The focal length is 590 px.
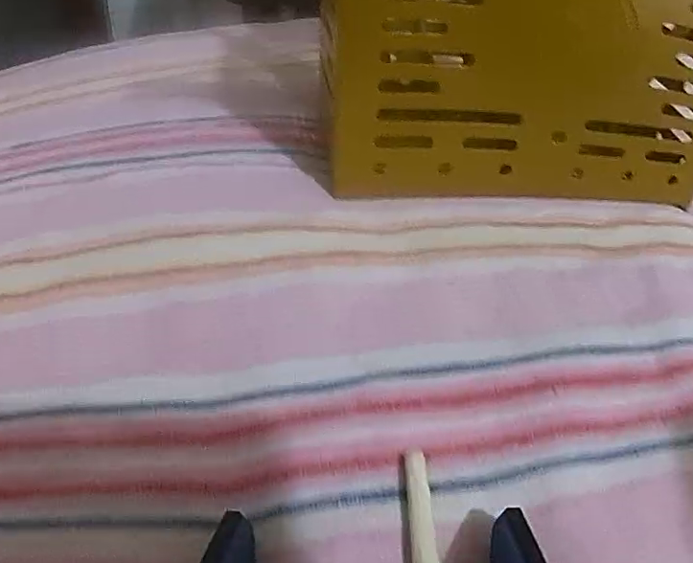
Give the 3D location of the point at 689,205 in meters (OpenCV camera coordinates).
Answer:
(0.143, -0.037, 0.219)

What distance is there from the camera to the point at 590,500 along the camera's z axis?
119 millimetres

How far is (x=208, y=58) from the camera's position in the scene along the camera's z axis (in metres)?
0.29

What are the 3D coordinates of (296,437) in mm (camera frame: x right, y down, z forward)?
(-12, 35, 132)

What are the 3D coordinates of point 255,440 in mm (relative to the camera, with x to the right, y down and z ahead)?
(-21, 36, 131)

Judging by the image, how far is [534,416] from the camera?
0.447 feet

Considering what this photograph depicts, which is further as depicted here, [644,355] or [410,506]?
[644,355]

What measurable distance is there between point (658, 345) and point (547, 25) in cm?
10.4

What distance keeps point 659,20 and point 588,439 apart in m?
0.14

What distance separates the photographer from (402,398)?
0.14 m

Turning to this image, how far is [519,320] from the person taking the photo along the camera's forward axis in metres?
0.16

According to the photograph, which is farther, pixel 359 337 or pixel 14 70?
pixel 14 70

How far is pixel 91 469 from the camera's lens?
12.4 centimetres

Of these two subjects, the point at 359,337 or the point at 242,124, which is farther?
the point at 242,124

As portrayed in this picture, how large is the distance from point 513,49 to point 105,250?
0.469 ft

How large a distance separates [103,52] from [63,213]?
16.6 centimetres

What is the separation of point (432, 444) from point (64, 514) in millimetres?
86

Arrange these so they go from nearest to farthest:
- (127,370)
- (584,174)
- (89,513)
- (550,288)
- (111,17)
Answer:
(89,513) < (127,370) < (550,288) < (584,174) < (111,17)

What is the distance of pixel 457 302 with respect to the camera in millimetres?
164

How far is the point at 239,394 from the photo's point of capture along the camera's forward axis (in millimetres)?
140

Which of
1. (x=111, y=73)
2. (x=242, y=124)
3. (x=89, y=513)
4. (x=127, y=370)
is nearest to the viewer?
(x=89, y=513)

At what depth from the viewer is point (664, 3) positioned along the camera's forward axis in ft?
0.53

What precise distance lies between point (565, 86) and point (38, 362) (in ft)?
0.60
